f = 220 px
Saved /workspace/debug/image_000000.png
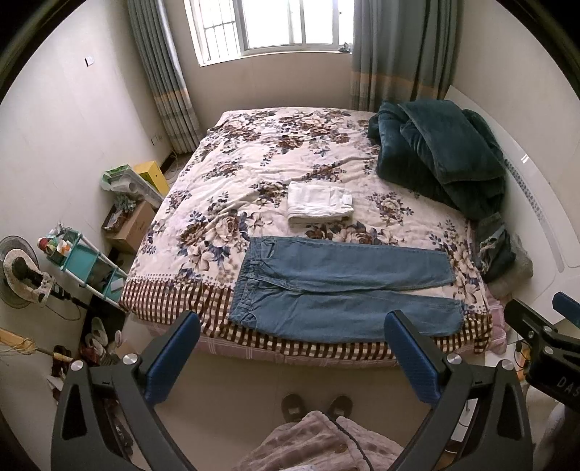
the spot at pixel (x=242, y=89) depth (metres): 1.686
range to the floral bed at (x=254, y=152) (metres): 1.252
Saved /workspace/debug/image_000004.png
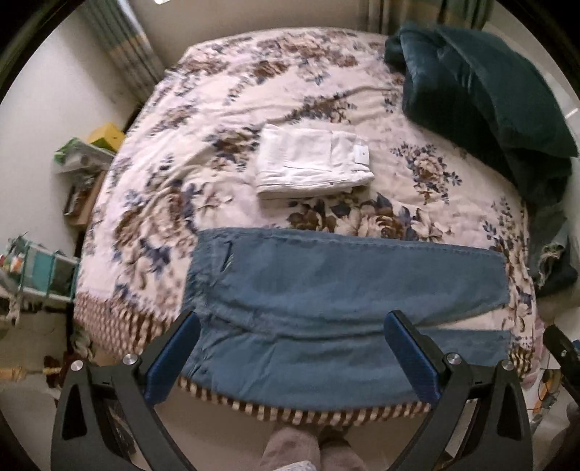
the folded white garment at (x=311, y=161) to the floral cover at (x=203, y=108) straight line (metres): 0.509
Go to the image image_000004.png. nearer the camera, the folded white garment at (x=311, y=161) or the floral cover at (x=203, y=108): folded white garment
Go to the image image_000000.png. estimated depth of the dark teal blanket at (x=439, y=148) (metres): 0.816
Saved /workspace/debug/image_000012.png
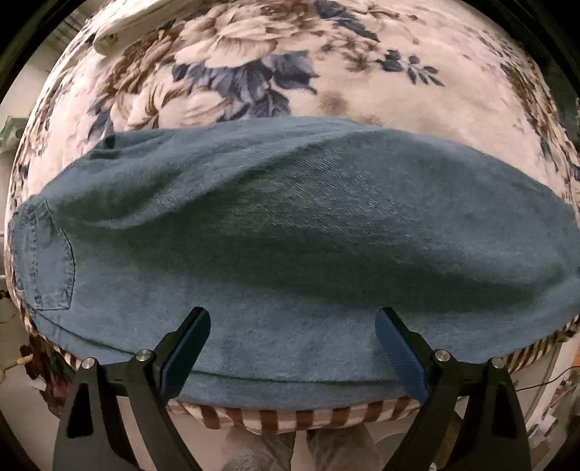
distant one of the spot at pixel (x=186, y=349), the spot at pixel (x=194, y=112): spot at pixel (x=194, y=112)
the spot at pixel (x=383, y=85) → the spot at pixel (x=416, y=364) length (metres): 0.205
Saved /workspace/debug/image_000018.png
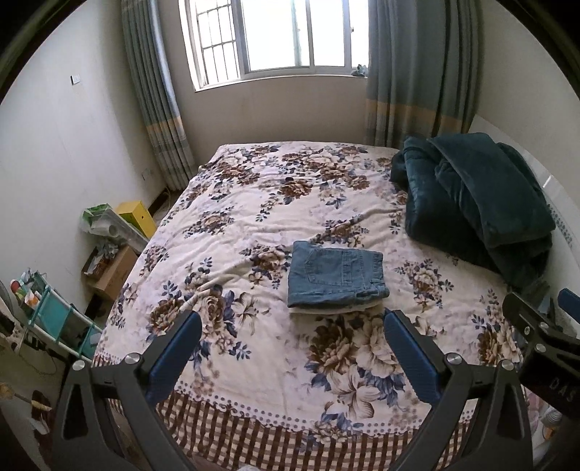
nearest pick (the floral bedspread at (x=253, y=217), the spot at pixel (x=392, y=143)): floral bedspread at (x=253, y=217)
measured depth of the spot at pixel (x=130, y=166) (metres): 1.526
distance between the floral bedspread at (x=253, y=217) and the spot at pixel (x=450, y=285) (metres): 0.845
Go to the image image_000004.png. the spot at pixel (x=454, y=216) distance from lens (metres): 0.479
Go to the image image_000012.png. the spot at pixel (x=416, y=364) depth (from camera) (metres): 0.062
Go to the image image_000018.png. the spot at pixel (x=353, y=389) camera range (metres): 0.479
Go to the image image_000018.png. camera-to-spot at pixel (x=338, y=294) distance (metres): 0.587
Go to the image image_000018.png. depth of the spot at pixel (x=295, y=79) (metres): 1.310
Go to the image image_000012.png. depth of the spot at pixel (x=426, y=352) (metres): 0.065
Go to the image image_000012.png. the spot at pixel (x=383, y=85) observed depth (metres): 0.146
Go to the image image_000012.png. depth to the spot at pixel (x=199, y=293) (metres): 0.115
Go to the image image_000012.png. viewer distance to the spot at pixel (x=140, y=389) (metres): 0.045
